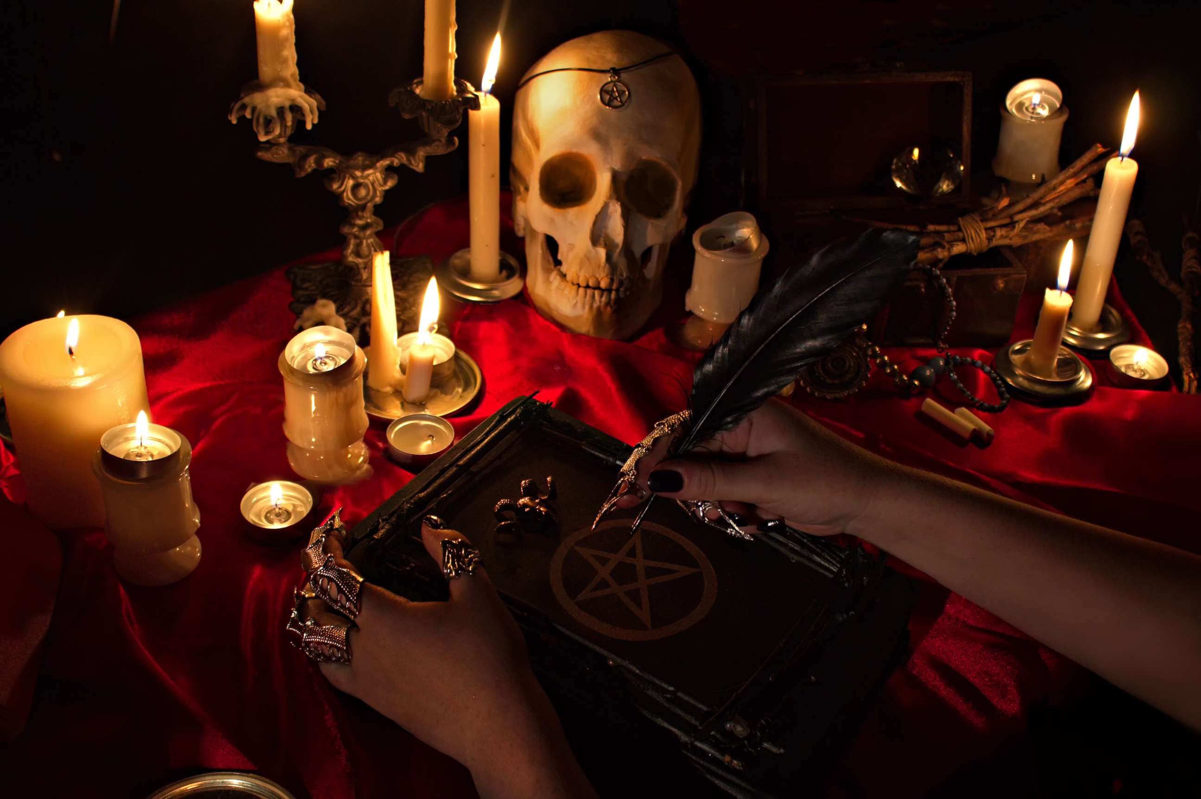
**What's the 3D distance the white pillar candle at (484, 175) to the wax-covered candle holder at (356, 187)? Measure in centimetres. A rough figure will do.**
13

**What distance separates the bundle of twigs at (1014, 216) from the camera? Measure in centimetres. A rough figure will do.**
113

**Which is closer to the camera if you compare the wax-covered candle holder at (356, 187) and the black spell book?**
black spell book

**I wonder if the human skull is further away from the camera than the black quill feather. Yes or no?**
Yes.

